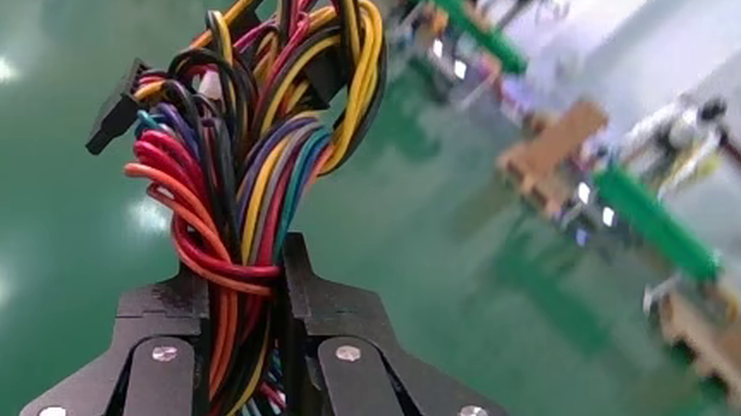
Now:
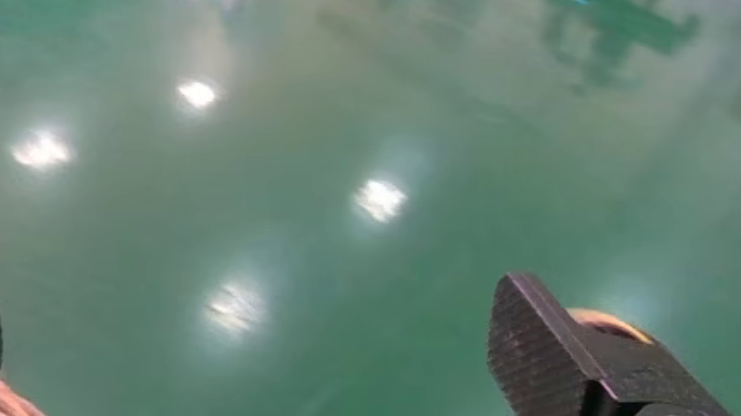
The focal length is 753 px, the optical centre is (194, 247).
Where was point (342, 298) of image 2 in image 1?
[84, 315]
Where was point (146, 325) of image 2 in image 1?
out of view
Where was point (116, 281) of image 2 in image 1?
out of view
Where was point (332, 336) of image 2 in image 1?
[66, 348]
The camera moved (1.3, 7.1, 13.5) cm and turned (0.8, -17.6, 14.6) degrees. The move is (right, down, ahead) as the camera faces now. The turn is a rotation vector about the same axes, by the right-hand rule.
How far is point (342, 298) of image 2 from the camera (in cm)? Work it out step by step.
Same point in image 1: (84, 315)
Lens distortion: small
Without the rotation = (84, 315) rotated by (-0.8, 17.6, -14.6) degrees = (337, 322)
Parallax in y = 322 - 298 = 24 px
Pixels from centre = 322 - 247 = 75 px
Depth = (focal length * move down - pixels from centre * move ahead) / parallax = (753 * 7.1 - 75 * 13.5) / 24 = (5346.3 - 1012.5) / 24 = 4333.8 / 24 = 180.6 cm
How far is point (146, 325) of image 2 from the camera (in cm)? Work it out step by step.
Same point in image 1: out of view, so can't triangulate
Depth: about 159.6 cm
